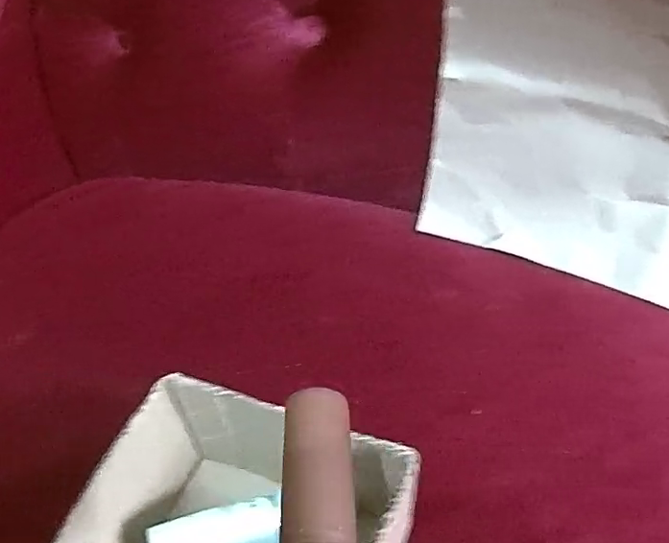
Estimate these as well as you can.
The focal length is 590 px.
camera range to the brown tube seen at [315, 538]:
4.3 inches
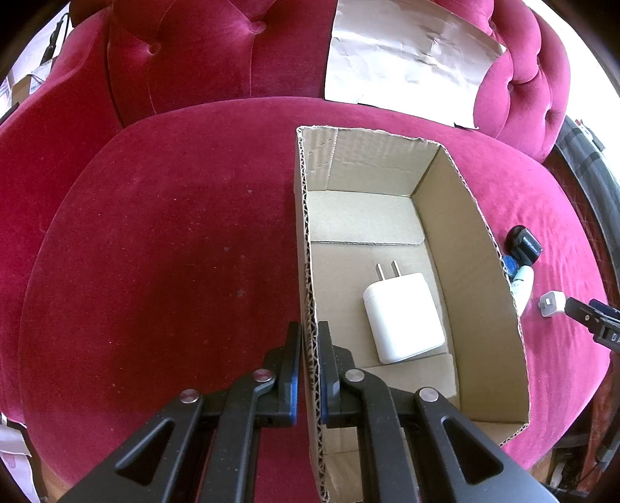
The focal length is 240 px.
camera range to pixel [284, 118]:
10.5 inches
